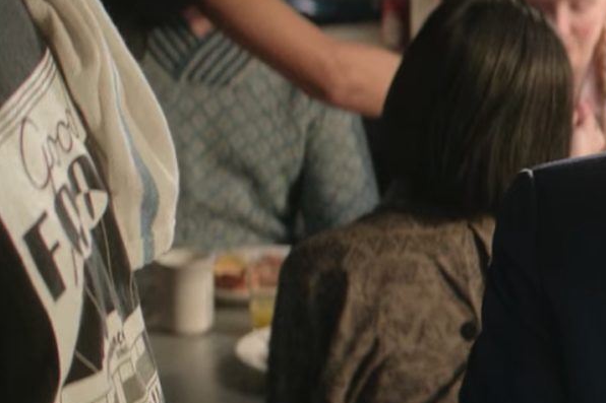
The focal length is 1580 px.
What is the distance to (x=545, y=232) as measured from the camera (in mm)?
1486

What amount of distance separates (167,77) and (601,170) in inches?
79.6

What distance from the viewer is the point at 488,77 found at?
2195mm

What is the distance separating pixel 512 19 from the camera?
220cm

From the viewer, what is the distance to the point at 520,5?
2241 millimetres

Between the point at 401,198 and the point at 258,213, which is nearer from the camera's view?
the point at 401,198

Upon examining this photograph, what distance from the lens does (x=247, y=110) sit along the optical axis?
3.45 m

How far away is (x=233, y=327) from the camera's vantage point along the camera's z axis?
2707 mm

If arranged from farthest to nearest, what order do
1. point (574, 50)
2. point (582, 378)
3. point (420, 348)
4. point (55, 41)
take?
point (574, 50), point (420, 348), point (582, 378), point (55, 41)

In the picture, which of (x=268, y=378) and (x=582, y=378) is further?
(x=268, y=378)

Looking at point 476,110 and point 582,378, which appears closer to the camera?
point 582,378

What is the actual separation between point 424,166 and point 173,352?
587mm

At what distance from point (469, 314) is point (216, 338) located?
23.8 inches

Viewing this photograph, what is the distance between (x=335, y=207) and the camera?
345 centimetres

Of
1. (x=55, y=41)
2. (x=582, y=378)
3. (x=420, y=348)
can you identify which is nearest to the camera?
(x=55, y=41)

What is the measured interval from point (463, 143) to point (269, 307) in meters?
0.61

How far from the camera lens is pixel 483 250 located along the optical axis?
2210 millimetres

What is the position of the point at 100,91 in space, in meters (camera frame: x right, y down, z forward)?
(-0.13, -0.07, 1.01)

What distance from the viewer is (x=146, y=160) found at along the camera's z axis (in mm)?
1122

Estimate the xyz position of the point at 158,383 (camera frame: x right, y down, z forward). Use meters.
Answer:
(-0.10, 0.12, 1.05)

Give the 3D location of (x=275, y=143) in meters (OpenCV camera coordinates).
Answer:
(-0.06, -0.13, 3.45)

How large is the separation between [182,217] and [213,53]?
36cm

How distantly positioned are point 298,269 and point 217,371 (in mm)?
359
